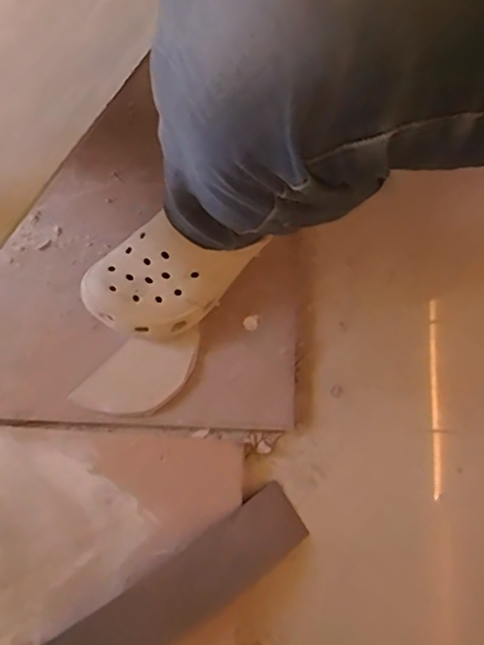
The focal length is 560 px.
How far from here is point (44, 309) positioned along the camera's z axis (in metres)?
0.621

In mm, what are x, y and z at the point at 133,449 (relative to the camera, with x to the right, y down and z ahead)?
(-120, 139, 610)

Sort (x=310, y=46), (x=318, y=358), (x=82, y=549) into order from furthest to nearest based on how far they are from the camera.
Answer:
(x=318, y=358) > (x=82, y=549) > (x=310, y=46)

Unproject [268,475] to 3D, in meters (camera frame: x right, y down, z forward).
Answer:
(0.029, 0.169, 0.623)

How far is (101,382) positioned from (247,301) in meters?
0.187

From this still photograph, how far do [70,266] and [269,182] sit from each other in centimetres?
45.1

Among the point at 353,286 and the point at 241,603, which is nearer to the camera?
the point at 241,603

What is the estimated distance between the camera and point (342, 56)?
18.4 cm

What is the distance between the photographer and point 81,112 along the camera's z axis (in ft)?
1.434

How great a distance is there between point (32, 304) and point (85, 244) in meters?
0.090

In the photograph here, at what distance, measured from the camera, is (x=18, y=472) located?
0.595m

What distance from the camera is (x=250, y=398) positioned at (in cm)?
63.4

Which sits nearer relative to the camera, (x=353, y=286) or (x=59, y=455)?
(x=59, y=455)

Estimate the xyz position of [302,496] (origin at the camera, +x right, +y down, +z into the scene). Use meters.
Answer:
(0.066, 0.193, 0.630)

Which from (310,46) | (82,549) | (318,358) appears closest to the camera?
(310,46)

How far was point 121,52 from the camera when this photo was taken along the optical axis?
1.456 ft

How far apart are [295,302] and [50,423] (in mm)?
307

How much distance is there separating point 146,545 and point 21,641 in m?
0.155

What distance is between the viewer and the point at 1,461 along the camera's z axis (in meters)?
0.598

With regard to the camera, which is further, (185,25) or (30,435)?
(30,435)

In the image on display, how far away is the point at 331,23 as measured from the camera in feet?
0.583

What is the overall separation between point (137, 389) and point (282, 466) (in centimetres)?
18.1

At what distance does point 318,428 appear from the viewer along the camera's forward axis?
637 millimetres
